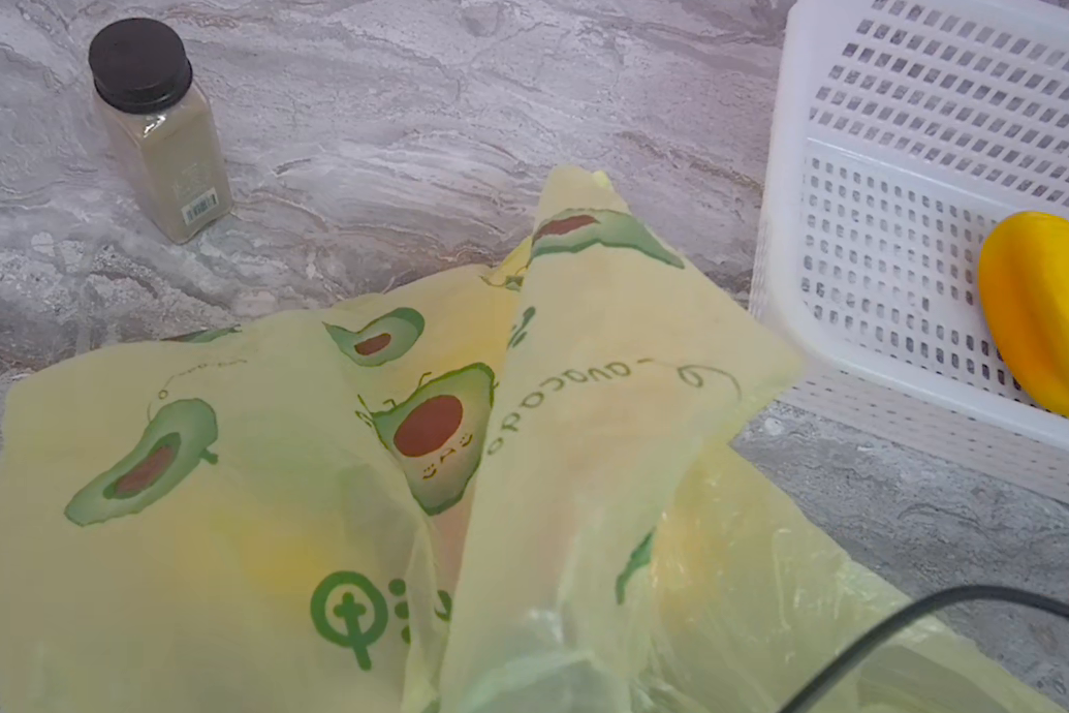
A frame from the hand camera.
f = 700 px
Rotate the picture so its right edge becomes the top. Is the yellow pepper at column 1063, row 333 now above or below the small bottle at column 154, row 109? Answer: Above
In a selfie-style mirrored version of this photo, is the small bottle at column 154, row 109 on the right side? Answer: Yes
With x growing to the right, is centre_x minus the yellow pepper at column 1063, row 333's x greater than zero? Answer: No
